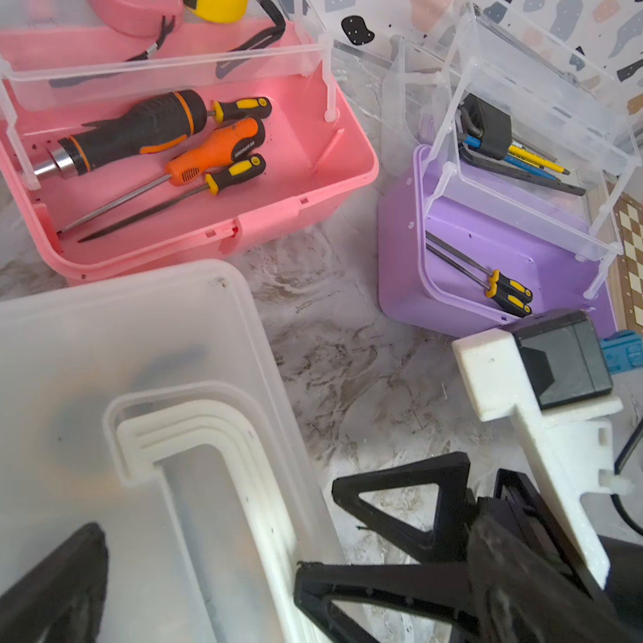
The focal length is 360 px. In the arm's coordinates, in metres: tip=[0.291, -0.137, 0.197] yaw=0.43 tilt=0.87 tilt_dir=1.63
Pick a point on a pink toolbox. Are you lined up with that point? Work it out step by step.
Pink toolbox: pixel (32, 105)
Going straight down, the gripper lands at: (185, 492)
Gap right in the image ≈ -0.114 m
Gap up in the image ≈ 0.198 m
Image right, in the arm's axes = (cos(yaw), sin(yaw)) = (cos(0.43), sin(0.43)) = (0.909, 0.417)
Image up, in the arm's axes = (-sin(yaw), cos(yaw)) = (-0.417, 0.909)
Move = gap right × image right + gap up × image up = -0.114 × (0.909, 0.417) + 0.198 × (-0.417, 0.909) = (-0.186, 0.132) m
Goal = tip + move = (0.291, -0.137) + (-0.186, 0.132) = (0.105, -0.005) m
Length of the move = √((-0.186)² + 0.132²) = 0.228 m
Lined up (within 0.02 m)? 0.228 ≥ 0.02, so no
